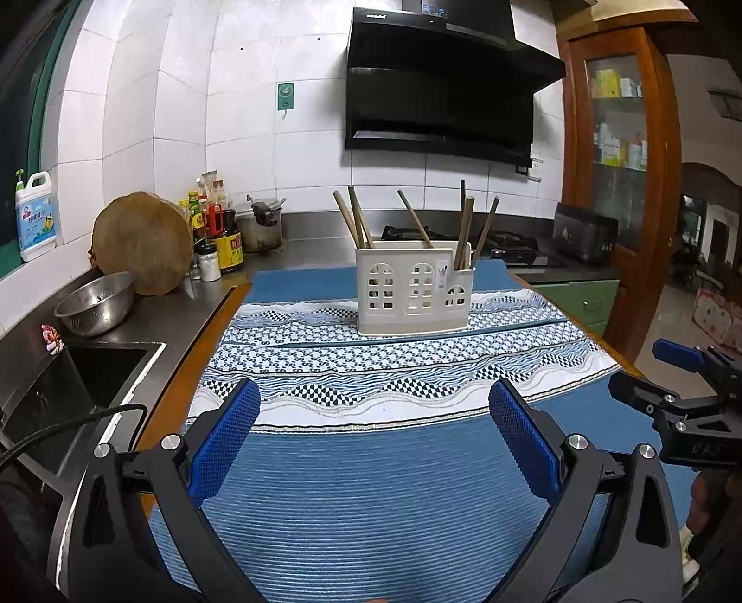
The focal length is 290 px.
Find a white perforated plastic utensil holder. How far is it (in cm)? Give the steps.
Position in the image: (411, 290)
Edges: (357, 288), (472, 286)
Span in the image = sqrt((472 - 357)^2 + (288 - 286)^2) = 115 px
True span ≈ 18.9 cm
Depth = focal length * true span / span in the image = 290 * 18.9 / 115 = 47.7 cm
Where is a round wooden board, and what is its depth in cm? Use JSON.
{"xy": [140, 235], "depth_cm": 57.4}
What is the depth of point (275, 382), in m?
0.364
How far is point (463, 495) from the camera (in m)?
0.217
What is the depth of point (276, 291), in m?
0.628
